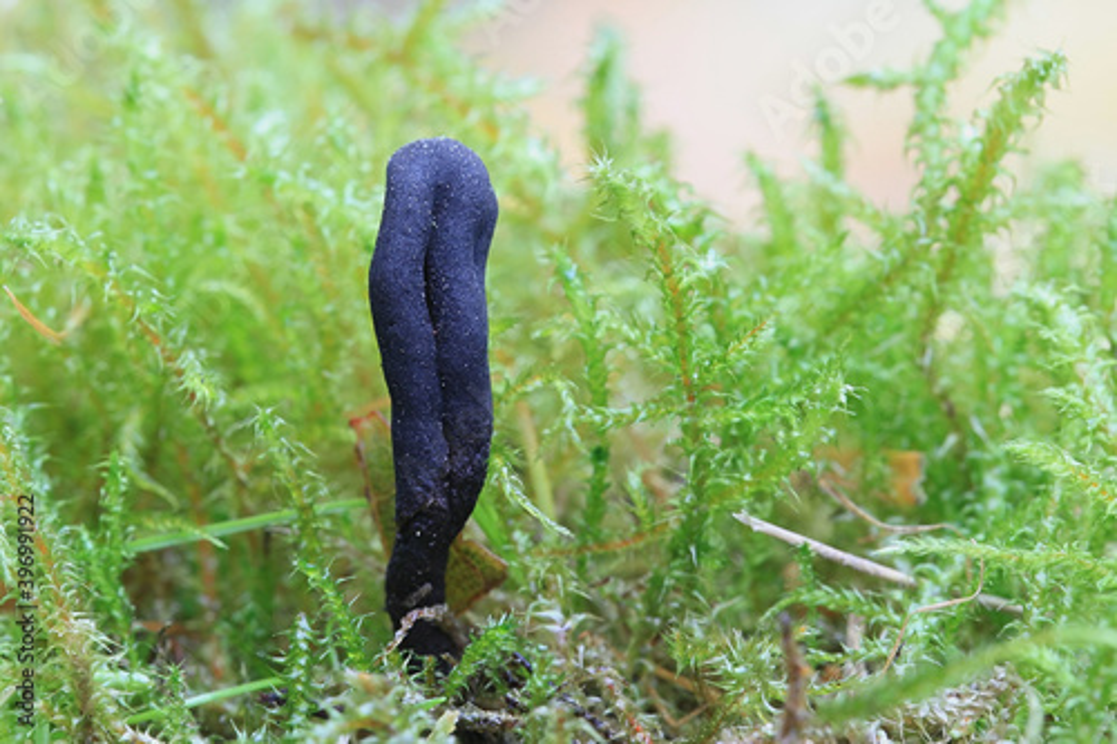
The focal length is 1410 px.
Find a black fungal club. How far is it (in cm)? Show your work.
Position in the image: (432, 363)
Edge pixels: (427, 653), (436, 139)
Apparent size = √((436 - 427)² + (653 - 139)²) = 514 px
Real size ≈ 4.5 cm
Distance from the camera = focal length · real size / apparent size = 1410 · 4.5 / 514 = 12.3 cm
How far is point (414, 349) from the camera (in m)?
0.12
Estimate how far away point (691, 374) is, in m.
0.14
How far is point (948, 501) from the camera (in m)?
0.16
